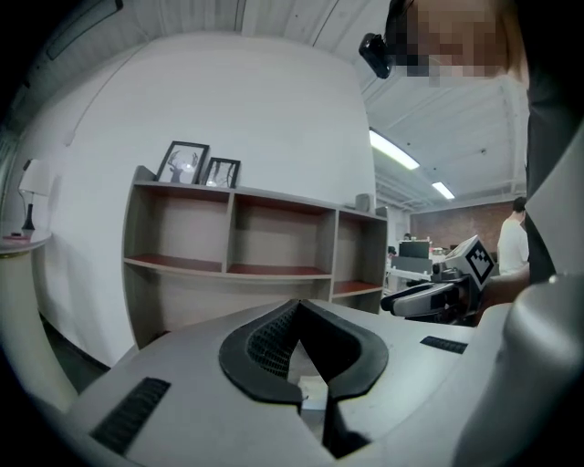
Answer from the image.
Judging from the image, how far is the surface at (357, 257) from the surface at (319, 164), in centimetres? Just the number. 44.7
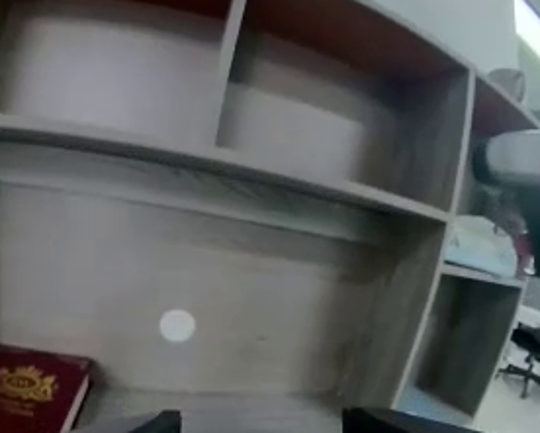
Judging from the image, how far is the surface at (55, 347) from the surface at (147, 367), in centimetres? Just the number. 13.6
